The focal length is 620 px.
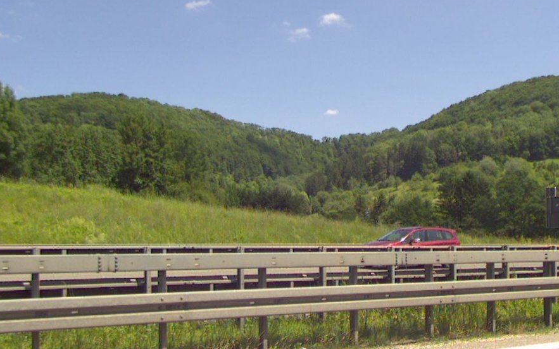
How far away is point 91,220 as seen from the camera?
2857 centimetres

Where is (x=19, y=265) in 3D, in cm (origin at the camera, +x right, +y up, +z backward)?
(-259, -88, -623)

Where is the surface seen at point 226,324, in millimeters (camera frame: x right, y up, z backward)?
(-671, -1851, -7891)

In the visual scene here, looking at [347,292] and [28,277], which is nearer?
[28,277]

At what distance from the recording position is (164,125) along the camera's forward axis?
2574 inches

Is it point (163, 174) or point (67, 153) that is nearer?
point (67, 153)

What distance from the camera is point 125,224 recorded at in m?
28.8

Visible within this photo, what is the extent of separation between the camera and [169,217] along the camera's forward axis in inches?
1223

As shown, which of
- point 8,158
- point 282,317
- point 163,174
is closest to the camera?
point 282,317

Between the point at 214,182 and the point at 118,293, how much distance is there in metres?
69.1

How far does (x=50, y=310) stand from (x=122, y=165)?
59641 mm

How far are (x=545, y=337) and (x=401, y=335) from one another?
75.2 inches

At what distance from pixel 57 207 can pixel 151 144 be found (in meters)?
35.2

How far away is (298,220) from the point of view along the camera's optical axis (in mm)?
34642

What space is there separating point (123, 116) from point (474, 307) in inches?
2349

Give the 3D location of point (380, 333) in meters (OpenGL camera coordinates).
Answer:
(1.41, -2.13, -8.52)

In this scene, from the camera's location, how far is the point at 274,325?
26.2 ft

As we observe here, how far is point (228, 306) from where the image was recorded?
703cm

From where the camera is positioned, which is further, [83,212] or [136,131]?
[136,131]

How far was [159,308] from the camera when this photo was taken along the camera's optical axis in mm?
6652

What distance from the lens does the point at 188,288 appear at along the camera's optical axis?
8339 millimetres

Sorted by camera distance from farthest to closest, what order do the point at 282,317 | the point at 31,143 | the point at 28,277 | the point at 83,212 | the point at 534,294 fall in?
the point at 31,143 → the point at 83,212 → the point at 534,294 → the point at 282,317 → the point at 28,277

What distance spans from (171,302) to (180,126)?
238 ft
